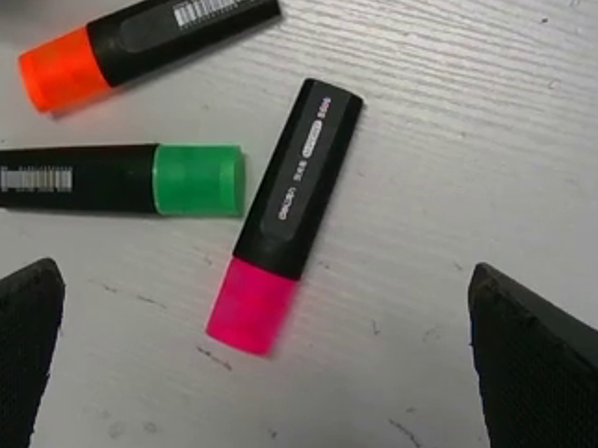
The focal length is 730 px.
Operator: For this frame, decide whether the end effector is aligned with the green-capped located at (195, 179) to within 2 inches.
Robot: no
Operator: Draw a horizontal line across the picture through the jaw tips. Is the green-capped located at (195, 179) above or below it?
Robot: above
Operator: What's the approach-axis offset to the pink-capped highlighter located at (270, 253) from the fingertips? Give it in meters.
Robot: 0.073 meters
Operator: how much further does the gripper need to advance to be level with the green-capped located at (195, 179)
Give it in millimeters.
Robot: 97 millimeters
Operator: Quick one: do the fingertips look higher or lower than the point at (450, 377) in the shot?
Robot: higher
